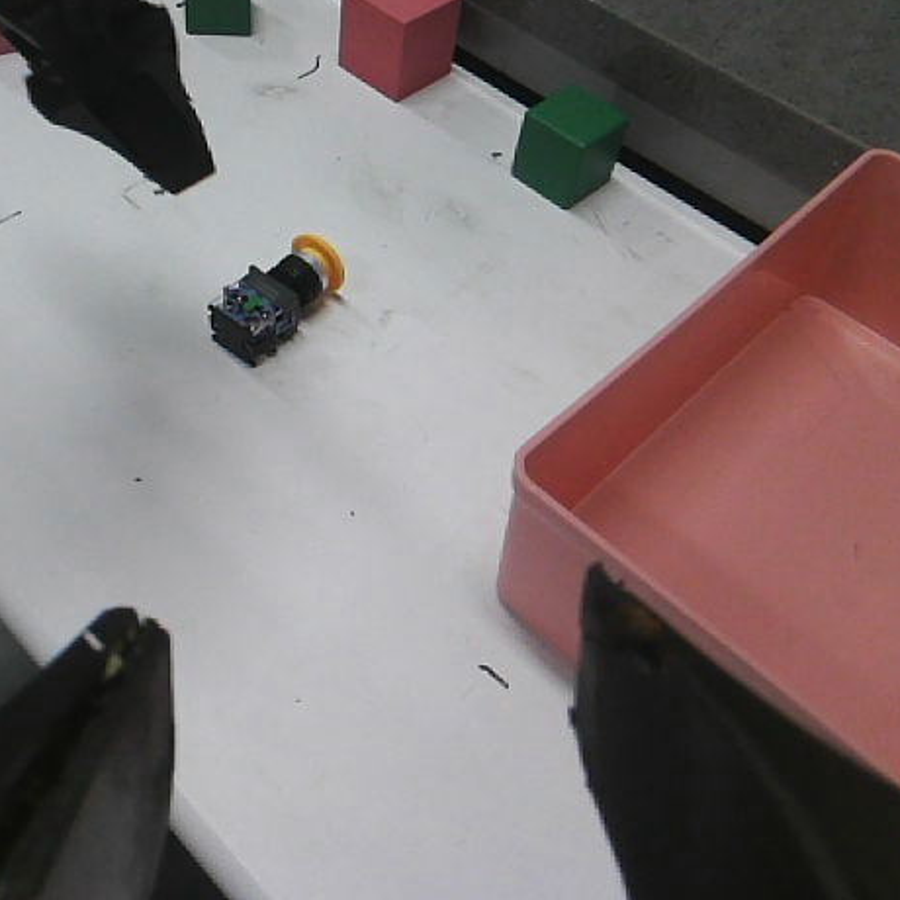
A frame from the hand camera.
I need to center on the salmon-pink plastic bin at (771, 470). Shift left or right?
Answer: right
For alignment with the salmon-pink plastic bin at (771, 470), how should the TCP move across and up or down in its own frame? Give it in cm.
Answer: right by 21.2, then down by 13.5
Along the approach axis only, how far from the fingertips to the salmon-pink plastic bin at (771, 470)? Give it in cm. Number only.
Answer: 36.1
